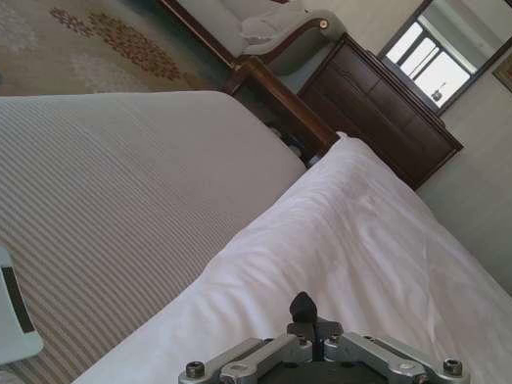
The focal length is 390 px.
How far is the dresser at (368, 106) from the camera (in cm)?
282.5
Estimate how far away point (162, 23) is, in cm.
297.0
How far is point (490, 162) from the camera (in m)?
3.144
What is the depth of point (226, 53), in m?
2.653
